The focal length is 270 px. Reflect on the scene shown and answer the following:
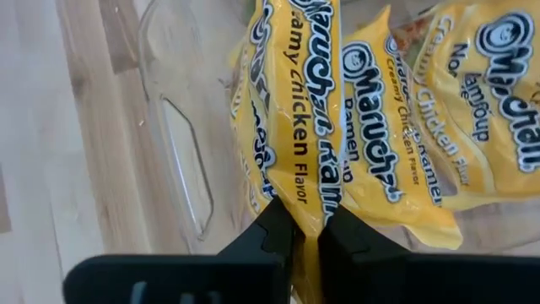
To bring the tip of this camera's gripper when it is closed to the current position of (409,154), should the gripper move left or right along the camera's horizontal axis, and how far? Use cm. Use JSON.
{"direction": "right", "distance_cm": 6.6}

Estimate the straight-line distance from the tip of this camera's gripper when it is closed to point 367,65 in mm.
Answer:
94

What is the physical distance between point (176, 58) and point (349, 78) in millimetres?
163

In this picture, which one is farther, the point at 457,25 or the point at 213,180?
the point at 213,180

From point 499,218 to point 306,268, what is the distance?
0.205 metres

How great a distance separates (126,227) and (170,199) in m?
0.048

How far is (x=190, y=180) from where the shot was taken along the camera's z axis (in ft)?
0.781

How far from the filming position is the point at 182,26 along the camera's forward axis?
245 millimetres

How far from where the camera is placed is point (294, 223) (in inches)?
3.08

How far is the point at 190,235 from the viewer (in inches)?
9.27

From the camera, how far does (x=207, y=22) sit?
243mm

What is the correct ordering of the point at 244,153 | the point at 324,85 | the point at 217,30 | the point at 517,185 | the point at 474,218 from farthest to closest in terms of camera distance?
1. the point at 217,30
2. the point at 474,218
3. the point at 517,185
4. the point at 244,153
5. the point at 324,85

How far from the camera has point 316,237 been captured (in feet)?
0.256

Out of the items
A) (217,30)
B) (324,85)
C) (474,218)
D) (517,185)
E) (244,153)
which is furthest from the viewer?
(217,30)

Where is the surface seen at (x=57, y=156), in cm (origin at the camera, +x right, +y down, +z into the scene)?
(-20.5, 0.3, 25.4)

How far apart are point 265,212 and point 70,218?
25.5cm

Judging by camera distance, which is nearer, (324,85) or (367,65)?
(324,85)

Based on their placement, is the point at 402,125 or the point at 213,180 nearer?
the point at 402,125

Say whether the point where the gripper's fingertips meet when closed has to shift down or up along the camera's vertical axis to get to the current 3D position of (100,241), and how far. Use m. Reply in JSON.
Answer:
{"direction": "down", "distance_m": 0.061}

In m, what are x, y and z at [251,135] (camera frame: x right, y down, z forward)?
(-0.009, -0.007, 0.104)

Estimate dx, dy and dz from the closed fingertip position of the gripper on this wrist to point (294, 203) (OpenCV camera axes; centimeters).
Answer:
(-0.5, -0.4, -3.0)

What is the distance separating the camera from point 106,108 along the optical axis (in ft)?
0.821

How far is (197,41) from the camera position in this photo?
24.3 cm

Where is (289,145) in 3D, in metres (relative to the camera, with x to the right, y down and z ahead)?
(0.005, -0.002, 0.084)

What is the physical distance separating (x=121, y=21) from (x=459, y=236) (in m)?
0.311

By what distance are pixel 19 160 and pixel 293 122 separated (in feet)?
1.000

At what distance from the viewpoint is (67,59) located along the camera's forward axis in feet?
0.842
